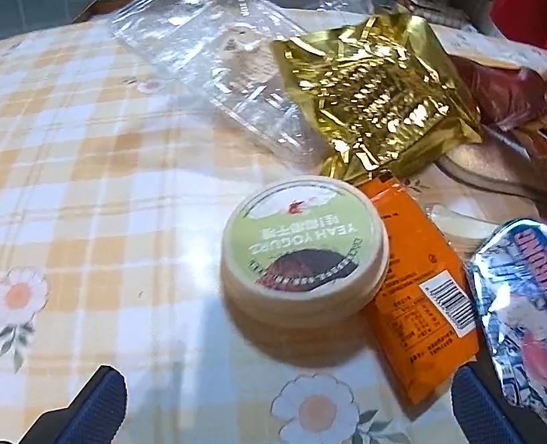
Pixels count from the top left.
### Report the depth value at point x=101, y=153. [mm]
280 millimeters

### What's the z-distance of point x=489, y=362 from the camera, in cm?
18.1 centimeters

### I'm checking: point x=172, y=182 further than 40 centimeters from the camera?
nope

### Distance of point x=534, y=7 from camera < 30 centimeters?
nope

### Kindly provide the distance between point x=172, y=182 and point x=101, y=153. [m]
0.067 meters

